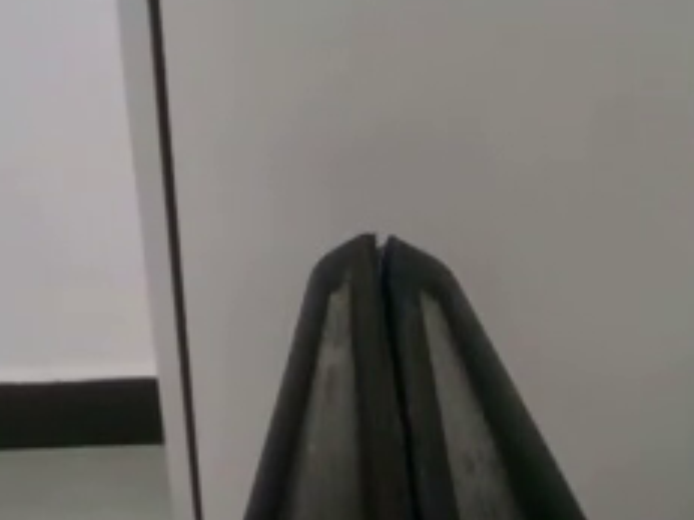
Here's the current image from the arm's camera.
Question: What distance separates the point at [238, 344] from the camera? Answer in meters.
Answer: 0.367

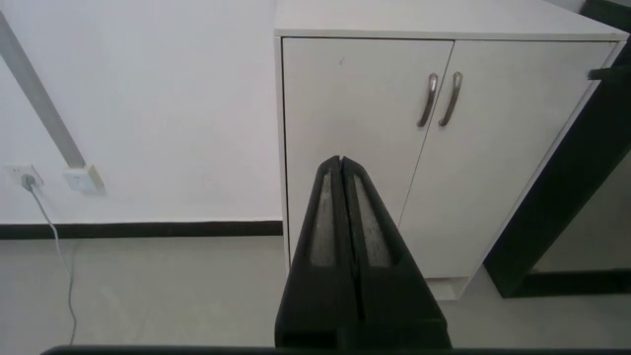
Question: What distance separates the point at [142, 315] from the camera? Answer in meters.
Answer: 0.955

